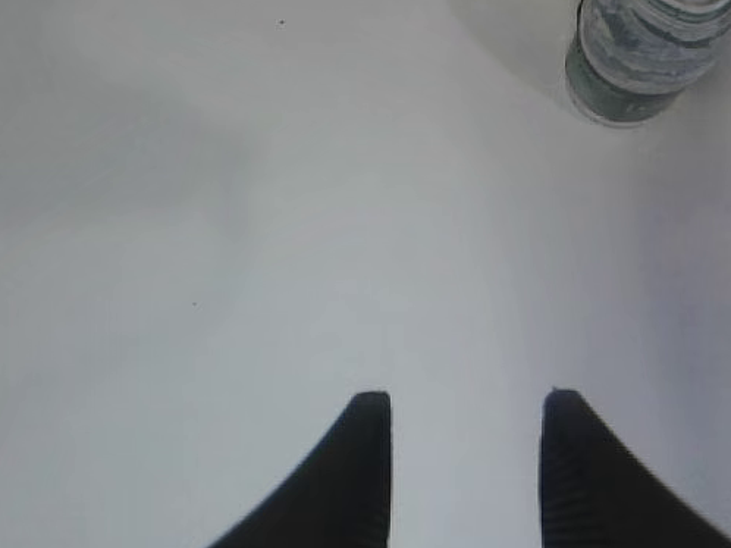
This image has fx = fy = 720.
gap between jaw tips and the bottle @ (661, 12)? Answer in a sentence.

The straight-line distance between the gripper tips and the bottle @ (661, 12) is 7.5 inches.

